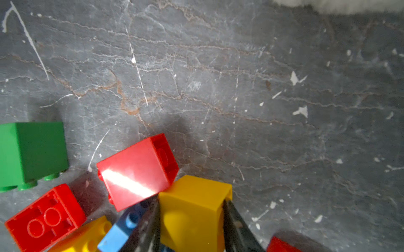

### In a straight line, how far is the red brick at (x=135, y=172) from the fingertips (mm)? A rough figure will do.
45 mm

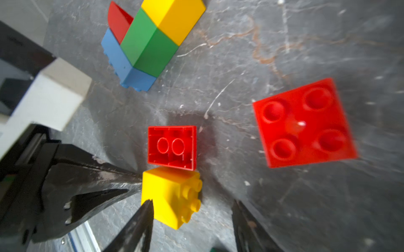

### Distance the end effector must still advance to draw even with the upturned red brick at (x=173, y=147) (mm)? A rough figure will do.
34 mm

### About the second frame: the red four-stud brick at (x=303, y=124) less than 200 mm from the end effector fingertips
yes

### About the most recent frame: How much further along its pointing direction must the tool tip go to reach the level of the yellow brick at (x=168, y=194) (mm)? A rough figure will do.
9 mm

